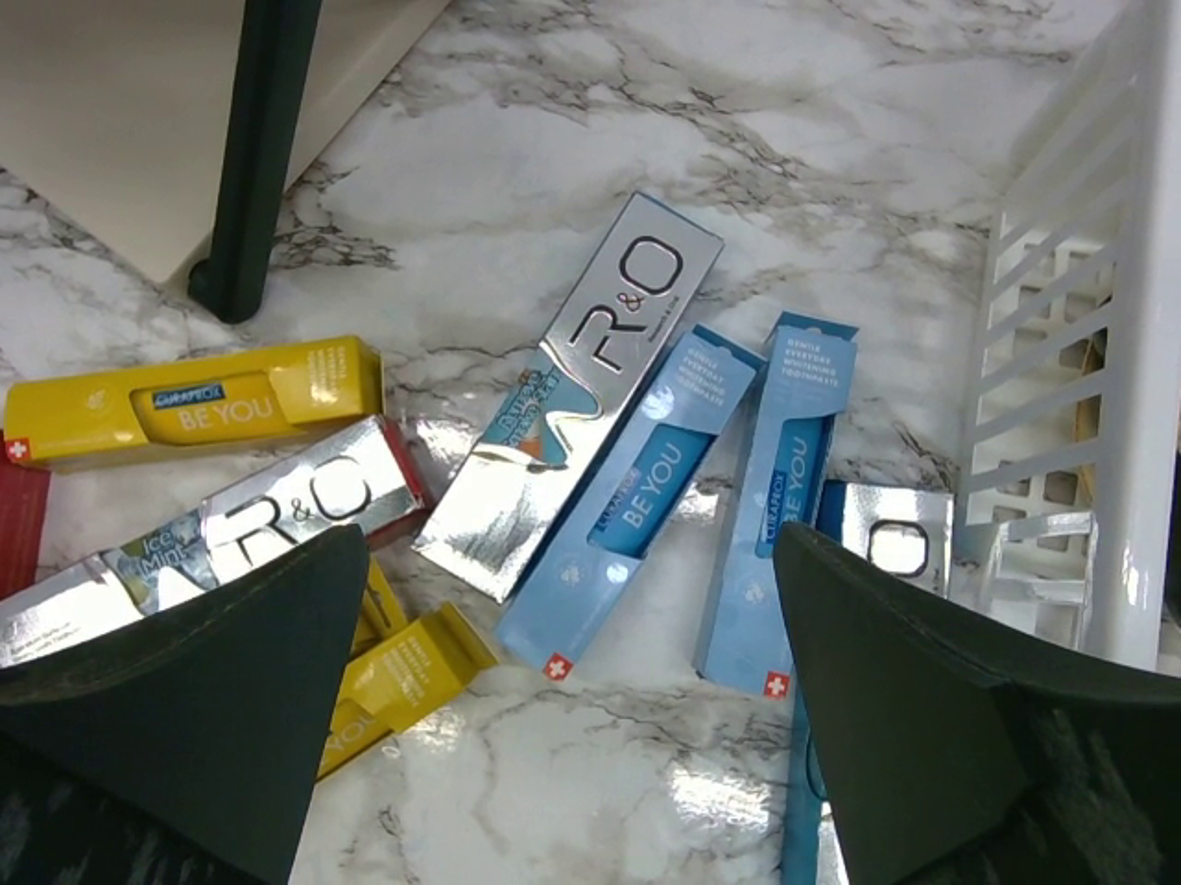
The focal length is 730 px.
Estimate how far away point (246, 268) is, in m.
0.323
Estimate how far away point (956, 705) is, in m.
0.075
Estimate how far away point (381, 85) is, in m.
0.372
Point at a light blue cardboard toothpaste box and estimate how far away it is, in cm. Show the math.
Pixel: (576, 581)
Endpoints: (526, 660), (730, 342)
Apparent span = √((730 − 526)² + (660 − 342)²) = 378 px
Real span ≈ 16.7 cm
Distance = focal length × real span ÷ apparent span = 730 × 16.7 ÷ 378 = 32.3 cm
